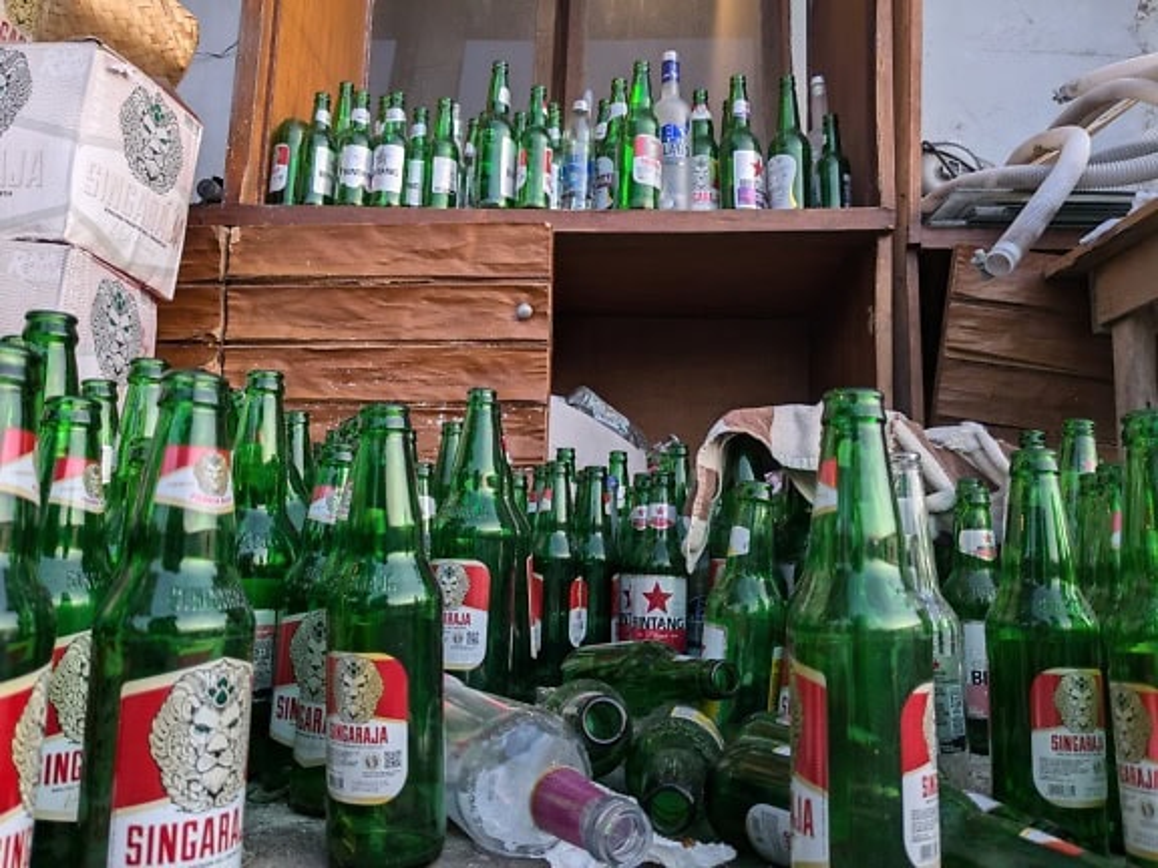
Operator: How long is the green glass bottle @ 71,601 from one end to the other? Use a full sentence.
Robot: The physical length of the green glass bottle @ 71,601 comes to roughly 28.8 cm.
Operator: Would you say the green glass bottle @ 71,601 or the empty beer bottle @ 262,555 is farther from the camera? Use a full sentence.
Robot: Of the green glass bottle @ 71,601 and the empty beer bottle @ 262,555, the more remote from the camera is the empty beer bottle.
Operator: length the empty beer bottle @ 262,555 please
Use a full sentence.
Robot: In the real world, the longest dimension of the empty beer bottle @ 262,555 is about 32.0 cm.
